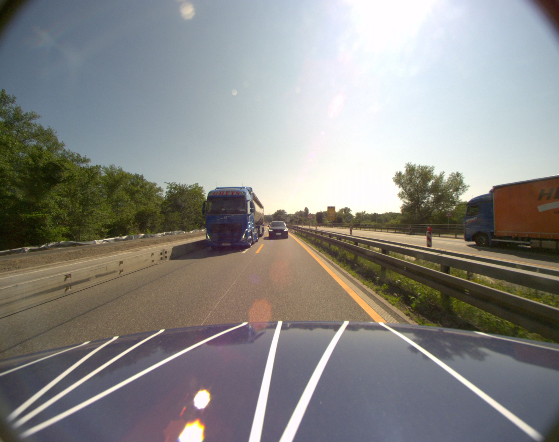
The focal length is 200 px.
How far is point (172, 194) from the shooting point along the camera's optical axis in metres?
37.2

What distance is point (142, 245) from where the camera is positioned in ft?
47.8

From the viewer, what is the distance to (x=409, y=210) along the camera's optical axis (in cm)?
3418

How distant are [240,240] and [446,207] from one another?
3581cm

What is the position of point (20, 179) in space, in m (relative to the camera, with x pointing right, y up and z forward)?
(-17.23, 2.87, 13.02)

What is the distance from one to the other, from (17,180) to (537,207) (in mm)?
31182

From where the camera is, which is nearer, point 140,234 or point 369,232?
point 140,234

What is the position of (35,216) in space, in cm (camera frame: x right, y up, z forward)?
(-1504, 40, 1206)

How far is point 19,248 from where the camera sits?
12446mm

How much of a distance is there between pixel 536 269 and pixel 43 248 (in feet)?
84.7

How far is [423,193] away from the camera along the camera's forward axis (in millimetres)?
32804

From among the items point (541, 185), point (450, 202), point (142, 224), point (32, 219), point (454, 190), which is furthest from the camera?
point (450, 202)

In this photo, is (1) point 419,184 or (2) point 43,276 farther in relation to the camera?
(1) point 419,184

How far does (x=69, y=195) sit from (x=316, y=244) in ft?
65.7

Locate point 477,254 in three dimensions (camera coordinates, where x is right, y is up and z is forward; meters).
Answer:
(11.48, -1.83, 11.44)

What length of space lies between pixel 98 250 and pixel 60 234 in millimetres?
4514

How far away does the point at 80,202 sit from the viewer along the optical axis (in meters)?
15.2

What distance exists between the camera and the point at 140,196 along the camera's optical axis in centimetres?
7363

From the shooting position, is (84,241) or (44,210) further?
(84,241)

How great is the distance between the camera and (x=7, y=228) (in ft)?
38.0

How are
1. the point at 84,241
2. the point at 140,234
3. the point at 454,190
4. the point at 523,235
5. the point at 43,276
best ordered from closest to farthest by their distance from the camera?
the point at 43,276 → the point at 523,235 → the point at 84,241 → the point at 140,234 → the point at 454,190

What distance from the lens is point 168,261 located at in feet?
28.2

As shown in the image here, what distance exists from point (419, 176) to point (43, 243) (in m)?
44.7
